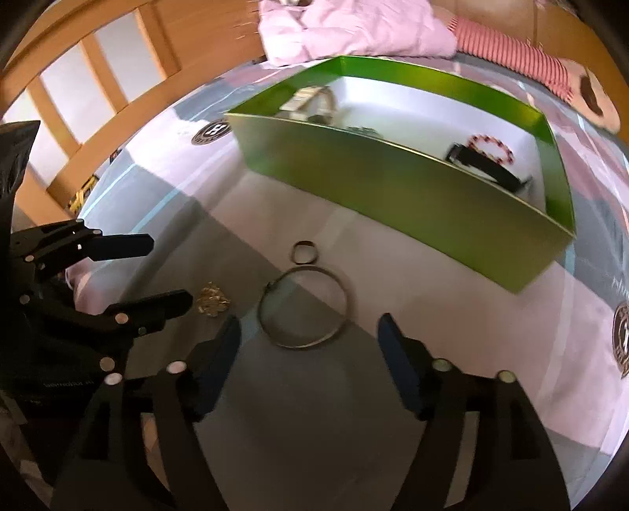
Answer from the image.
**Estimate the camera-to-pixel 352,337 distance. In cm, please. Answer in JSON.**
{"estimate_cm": 13.7}

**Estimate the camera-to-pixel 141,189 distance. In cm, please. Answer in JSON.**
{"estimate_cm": 27.9}

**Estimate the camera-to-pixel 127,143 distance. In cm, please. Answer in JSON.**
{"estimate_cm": 35.7}

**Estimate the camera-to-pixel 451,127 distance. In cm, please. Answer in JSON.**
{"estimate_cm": 23.1}

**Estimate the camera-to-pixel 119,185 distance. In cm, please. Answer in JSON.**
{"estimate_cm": 31.0}

